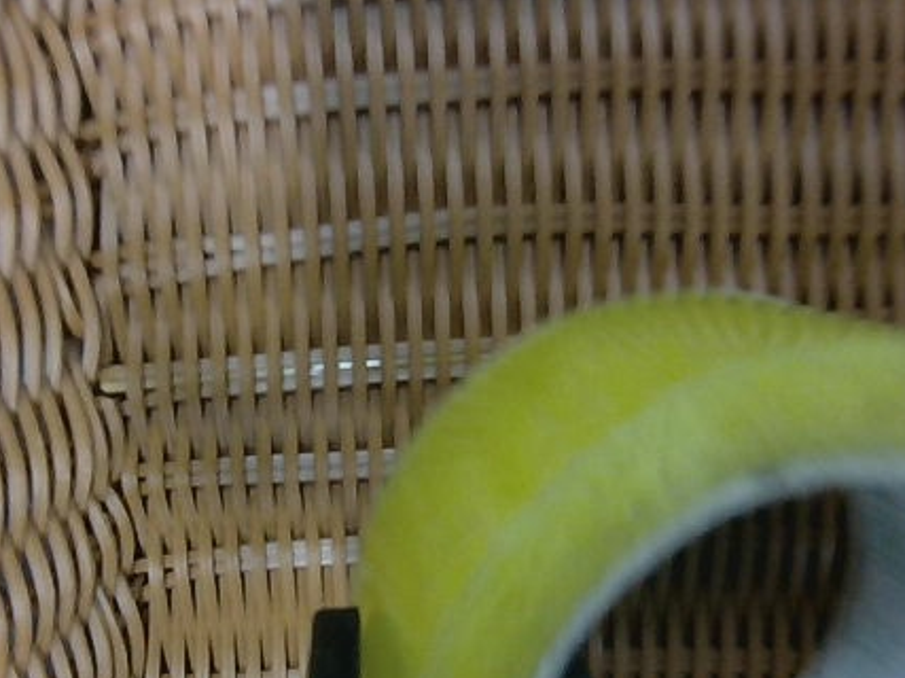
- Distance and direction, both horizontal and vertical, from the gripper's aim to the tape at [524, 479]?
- Adjust 1.1 cm to the right and 3.5 cm up.
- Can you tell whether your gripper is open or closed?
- No, too little of the gripper is in view to tell whether it is open or closed.
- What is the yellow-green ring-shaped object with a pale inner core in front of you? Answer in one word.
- Tape
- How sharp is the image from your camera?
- Somewhat blurry and grainy
